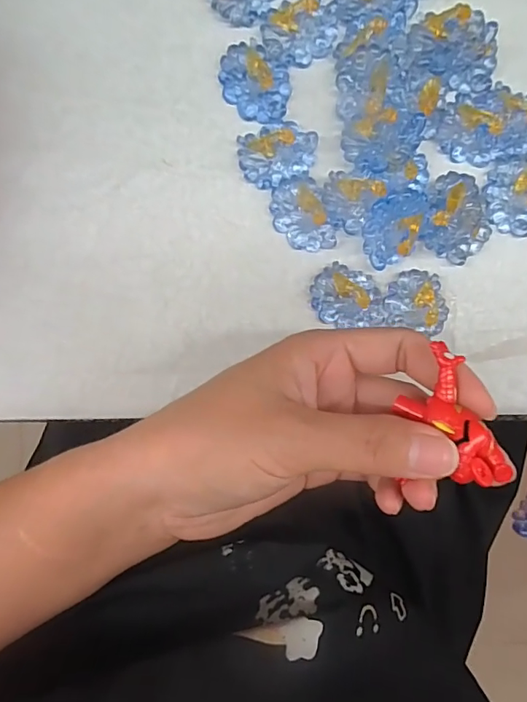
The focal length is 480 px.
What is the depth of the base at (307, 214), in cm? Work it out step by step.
Edges: (286, 180), (313, 252)
True span ≈ 3.7 cm
Apparent span = √((313 − 286)² + (252 − 180)²) = 77 px
Distance from the camera = focal length × true span ÷ apparent span = 480 × 3.7 ÷ 77 = 23.1 cm
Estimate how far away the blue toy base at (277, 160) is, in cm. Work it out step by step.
Edges: (237, 155), (315, 155)
True span ≈ 3.8 cm
Apparent span = 315 − 237 = 78 px
Distance from the camera = focal length × true span ÷ apparent span = 480 × 3.8 ÷ 78 = 23.4 cm
